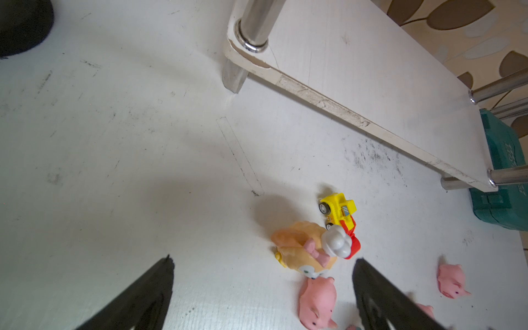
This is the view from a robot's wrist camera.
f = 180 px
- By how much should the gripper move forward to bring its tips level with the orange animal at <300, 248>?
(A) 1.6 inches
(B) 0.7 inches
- A
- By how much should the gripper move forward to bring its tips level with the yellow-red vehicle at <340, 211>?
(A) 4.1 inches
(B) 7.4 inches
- A
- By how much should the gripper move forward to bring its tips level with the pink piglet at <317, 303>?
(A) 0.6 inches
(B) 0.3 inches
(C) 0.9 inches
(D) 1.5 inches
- D
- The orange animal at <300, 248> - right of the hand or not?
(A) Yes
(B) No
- A
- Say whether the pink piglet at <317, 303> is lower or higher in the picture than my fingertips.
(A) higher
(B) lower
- B
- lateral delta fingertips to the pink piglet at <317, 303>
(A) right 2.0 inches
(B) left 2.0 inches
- A
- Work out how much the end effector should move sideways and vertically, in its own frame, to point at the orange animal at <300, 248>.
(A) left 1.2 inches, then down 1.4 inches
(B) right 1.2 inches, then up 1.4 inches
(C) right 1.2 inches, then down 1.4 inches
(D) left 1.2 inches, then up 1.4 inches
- C
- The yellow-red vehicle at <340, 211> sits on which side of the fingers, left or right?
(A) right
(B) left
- A
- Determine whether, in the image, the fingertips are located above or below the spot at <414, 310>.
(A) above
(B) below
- A
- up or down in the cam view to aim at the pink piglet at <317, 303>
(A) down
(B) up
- A
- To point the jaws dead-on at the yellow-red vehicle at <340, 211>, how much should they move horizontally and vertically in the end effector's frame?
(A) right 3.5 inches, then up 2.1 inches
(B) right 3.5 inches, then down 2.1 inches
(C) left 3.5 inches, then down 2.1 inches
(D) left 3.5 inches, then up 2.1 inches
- B
